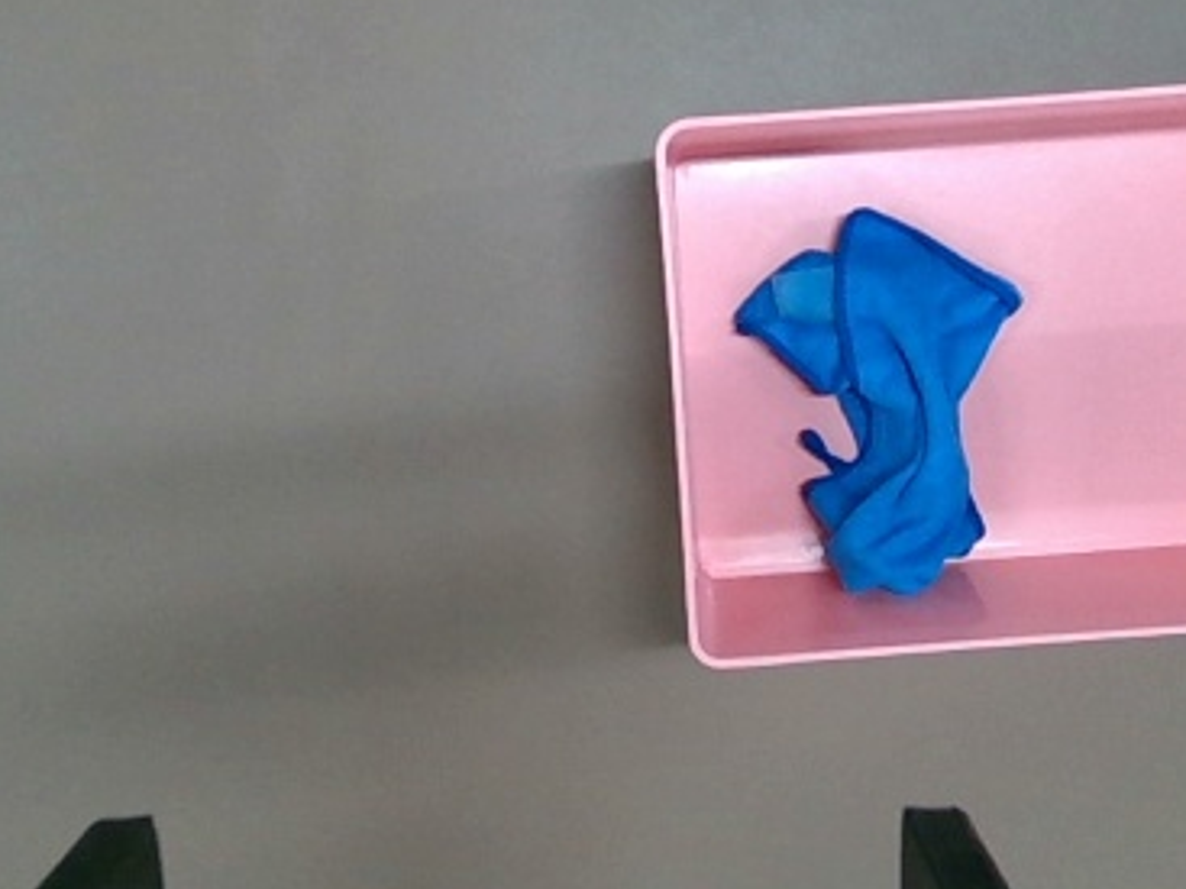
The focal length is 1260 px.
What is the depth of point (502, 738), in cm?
66.8
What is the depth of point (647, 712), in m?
0.665
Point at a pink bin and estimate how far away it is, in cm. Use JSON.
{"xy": [1032, 606], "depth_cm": 59.4}
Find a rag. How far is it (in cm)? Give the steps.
Pixel: (880, 412)
Edge pixels: (843, 222), (971, 547)
Span in the image = √((971 − 843)² + (547 − 222)²) = 349 px
True span ≈ 17.4 cm
Distance from the camera = focal length × true span ÷ span in the image = 1260 × 17.4 ÷ 349 = 62.8 cm
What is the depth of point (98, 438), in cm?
64.8
